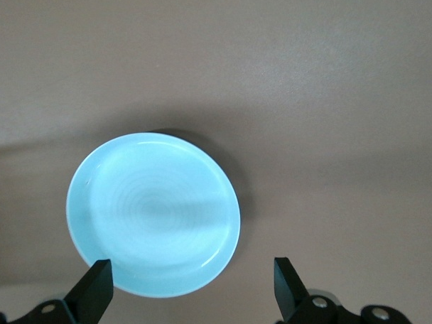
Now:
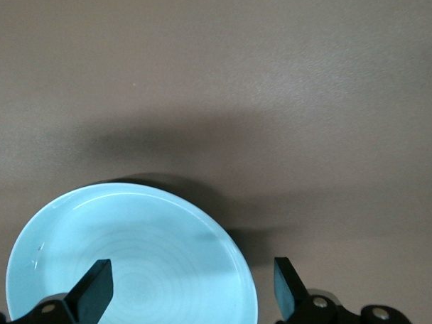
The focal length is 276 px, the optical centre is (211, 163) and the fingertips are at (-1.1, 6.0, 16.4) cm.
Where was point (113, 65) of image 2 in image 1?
[142, 51]
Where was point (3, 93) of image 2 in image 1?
[63, 70]
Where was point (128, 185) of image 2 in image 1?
[158, 135]
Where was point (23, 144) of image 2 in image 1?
[77, 108]
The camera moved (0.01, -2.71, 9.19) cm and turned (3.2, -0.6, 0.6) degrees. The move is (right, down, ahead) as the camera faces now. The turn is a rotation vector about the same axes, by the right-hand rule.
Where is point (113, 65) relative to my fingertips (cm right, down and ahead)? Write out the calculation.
Match in image 1: (142, 51)
Lens distortion: small
Without the rotation = (142, 51) rotated by (-3.2, 0.6, -0.6) degrees = (145, 70)
Shift in x = 145 − 113 = 32 px
Pixels from centre = 145 − 211 = -66 px
Depth = (focal length × move right − pixels from centre × move ahead) / shift = (276 × 0.01 − (-66) × 9.19) / 32 = (2.76 − (-606.54)) / 32 = 609.3 / 32 = 19.0 cm
Right of the camera = (x − centre x) × depth / focal length = (113 − 211) × 19.0 / 276 = -6.7 cm
Down from the camera = (y − centre y) × depth / focal length = (65 − 163) × 19.0 / 276 = -6.7 cm
Offset = (right, down, depth) − fingertips = (-6.7, -6.7, 19.0) − (-1.1, 6.0, 16.4) = (-5.6, -12.7, 2.6) cm
Between the fingers? no
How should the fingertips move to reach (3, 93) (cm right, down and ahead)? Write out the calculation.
Match in image 1: (63, 70)
Lens distortion: small
Without the rotation = (63, 70) rotated by (-3.2, 0.6, -0.6) degrees = (68, 89)
Shift in x = 68 − 3 = 65 px
Pixels from centre = 68 − 211 = -143 px
Depth = (focal length × move right − pixels from centre × move ahead) / shift = (276 × 0.01 − (-143) × 9.19) / 65 = (2.76 − (-1314.17)) / 65 = 1316.93 / 65 = 20.3 cm
Right of the camera ≈ -15.5 cm
Down from the camera ≈ -5.2 cm
Offset = (right, down, depth) − fingertips = (-15.5, -5.2, 20.3) − (-1.1, 6.0, 16.4) = (-14.4, -11.2, 3.9) cm
Between the fingers? no
